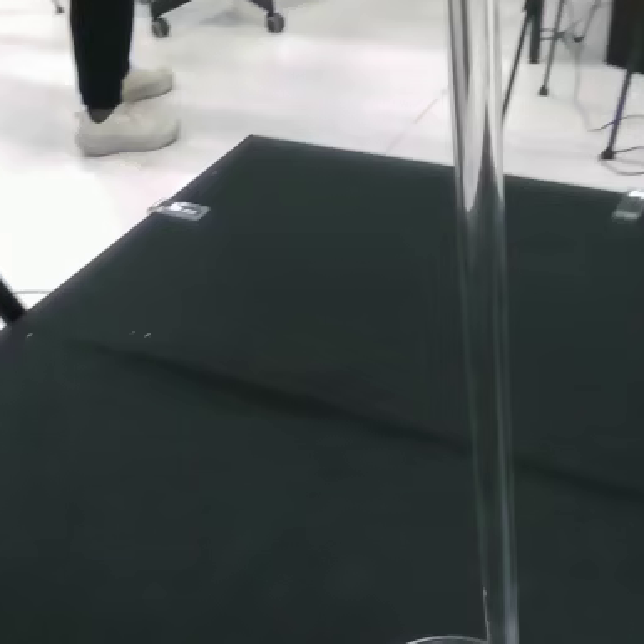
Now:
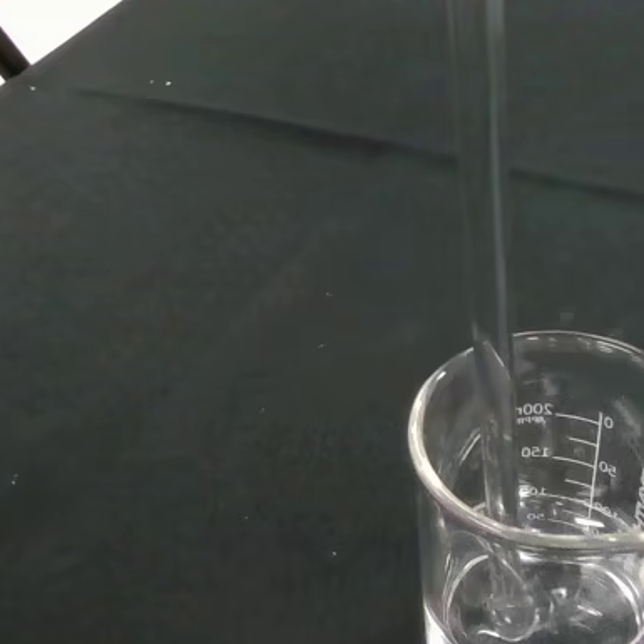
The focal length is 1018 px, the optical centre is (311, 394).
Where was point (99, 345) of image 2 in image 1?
[92, 588]
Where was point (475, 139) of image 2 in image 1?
[404, 401]
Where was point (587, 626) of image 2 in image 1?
out of view
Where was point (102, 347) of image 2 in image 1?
[95, 590]
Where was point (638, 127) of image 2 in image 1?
[534, 396]
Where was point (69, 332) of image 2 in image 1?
[67, 575]
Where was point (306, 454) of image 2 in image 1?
out of view
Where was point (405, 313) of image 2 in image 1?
[347, 562]
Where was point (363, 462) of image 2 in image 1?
out of view
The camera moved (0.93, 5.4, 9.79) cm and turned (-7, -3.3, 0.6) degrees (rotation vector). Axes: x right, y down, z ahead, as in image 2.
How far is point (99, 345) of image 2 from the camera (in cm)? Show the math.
Same point in image 1: (92, 588)
Lens distortion: small
With the camera's turn undone = (92, 588) rotated by (7, 3.3, -0.6) degrees = (157, 462)
Shift in y = 462 - 345 = 117 px
Pixels from centre = 462 - 394 = 68 px
Depth = (focal length * move down - pixels from centre * move ahead) / shift = (1018 * 5.4 - 68 * 9.79) / 117 = (5497.2 - 665.72) / 117 = 4831.48 / 117 = 41.3 cm
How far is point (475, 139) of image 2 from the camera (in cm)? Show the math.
Same point in image 1: (404, 401)
Lens distortion: small
With the camera's turn undone = (404, 401) rotated by (7, 3.3, -0.6) degrees = (464, 274)
Shift in y = 274 - 139 = 135 px
Pixels from centre = 274 - 394 = -120 px
Depth = (focal length * move down - pixels from centre * move ahead) / shift = (1018 * 5.4 - (-120) * 9.79) / 135 = (5497.2 - (-1174.8)) / 135 = 6672 / 135 = 49.4 cm
